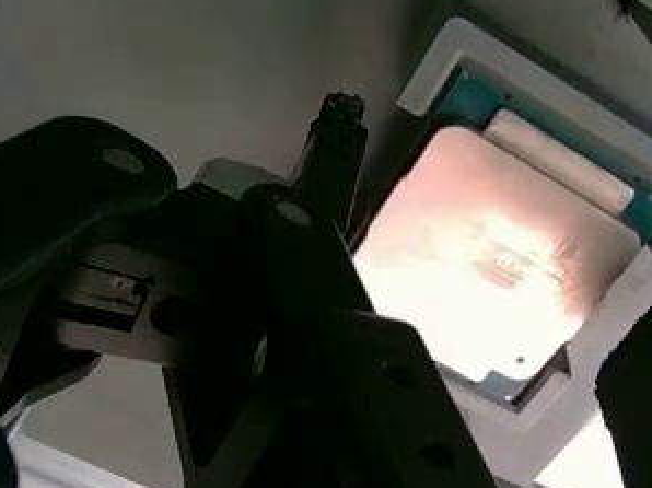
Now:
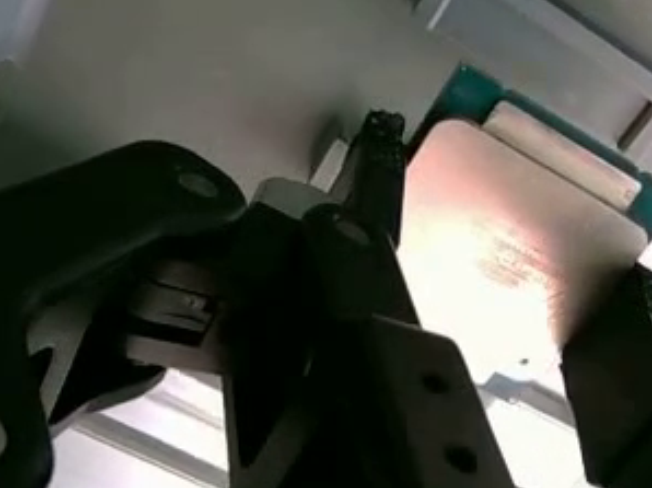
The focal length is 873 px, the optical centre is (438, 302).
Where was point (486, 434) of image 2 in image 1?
on the gripper
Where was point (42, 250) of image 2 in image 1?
on the gripper
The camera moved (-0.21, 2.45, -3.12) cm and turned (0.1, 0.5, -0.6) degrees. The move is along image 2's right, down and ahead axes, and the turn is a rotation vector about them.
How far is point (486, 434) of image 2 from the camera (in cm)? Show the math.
Same point in image 1: it moves with the camera, so can't triangulate
Depth by eye: about 8.4 cm
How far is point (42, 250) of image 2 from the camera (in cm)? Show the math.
Same point in image 1: it moves with the camera, so can't triangulate
Depth by eye: about 8.5 cm
